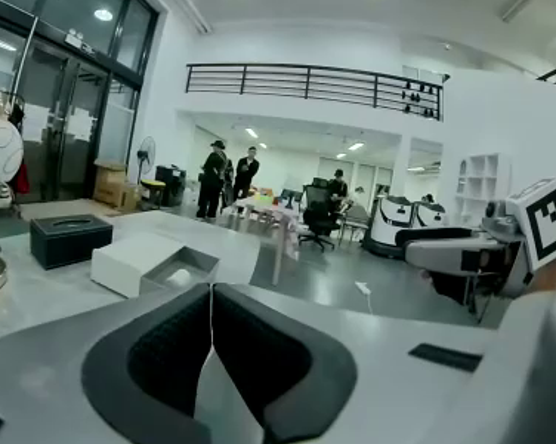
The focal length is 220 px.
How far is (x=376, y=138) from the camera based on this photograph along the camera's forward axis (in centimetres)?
495.0

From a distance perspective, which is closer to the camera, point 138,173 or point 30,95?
point 30,95

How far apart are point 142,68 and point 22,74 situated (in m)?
2.630

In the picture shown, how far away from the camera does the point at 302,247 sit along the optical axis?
3745 mm

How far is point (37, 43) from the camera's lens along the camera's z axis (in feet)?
3.909

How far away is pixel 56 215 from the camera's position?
200.1 cm

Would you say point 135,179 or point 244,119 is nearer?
point 135,179

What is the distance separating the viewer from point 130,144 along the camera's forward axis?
372.7 centimetres

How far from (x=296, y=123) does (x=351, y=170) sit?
12.784 feet

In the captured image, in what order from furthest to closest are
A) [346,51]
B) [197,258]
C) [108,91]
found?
[346,51]
[108,91]
[197,258]

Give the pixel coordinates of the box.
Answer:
(181, 265)

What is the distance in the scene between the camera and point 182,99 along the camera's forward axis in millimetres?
4629

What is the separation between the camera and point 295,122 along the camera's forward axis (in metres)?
4.725

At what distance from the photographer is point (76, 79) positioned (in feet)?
6.637

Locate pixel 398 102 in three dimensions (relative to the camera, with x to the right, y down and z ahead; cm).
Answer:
(275.0, -239.4, 444.5)

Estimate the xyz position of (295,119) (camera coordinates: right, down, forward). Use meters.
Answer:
(0.441, -2.132, 4.523)

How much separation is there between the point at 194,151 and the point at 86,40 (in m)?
4.227

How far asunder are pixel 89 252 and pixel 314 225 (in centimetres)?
353.4
